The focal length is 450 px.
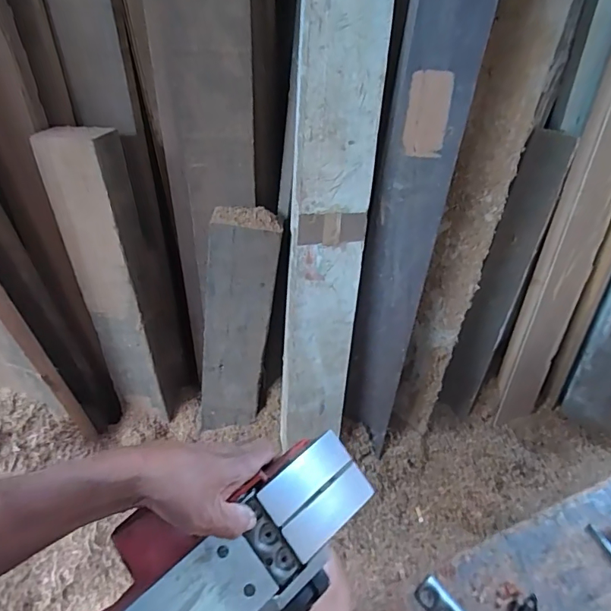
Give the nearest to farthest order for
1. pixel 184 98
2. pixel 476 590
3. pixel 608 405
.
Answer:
pixel 476 590, pixel 184 98, pixel 608 405

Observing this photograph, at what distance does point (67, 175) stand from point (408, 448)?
0.931m

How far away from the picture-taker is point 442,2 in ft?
2.003

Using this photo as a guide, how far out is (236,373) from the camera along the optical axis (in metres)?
0.936

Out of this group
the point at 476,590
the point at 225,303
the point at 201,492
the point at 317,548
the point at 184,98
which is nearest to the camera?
the point at 201,492

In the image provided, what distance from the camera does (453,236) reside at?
2.827 ft

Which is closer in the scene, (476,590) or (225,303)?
(476,590)

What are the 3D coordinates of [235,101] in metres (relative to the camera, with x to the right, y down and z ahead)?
(-0.110, -0.323, 0.681)

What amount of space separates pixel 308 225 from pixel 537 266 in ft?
1.843

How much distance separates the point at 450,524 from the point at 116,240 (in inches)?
37.23

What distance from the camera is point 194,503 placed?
372mm

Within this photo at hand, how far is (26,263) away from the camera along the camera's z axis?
836 millimetres

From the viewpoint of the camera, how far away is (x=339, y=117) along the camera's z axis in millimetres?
663

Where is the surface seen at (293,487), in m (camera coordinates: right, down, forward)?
(-0.011, 0.169, 0.429)

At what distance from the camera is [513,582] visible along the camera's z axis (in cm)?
57.8

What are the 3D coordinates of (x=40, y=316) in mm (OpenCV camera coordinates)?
(-537, 19, 904)

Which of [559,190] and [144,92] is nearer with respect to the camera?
[144,92]

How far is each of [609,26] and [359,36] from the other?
0.515 meters

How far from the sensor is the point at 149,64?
2.204 ft

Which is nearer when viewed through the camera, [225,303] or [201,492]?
[201,492]

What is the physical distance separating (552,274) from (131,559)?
37.83 inches

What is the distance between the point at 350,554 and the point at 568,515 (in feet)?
1.637

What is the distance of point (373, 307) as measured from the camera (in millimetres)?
894
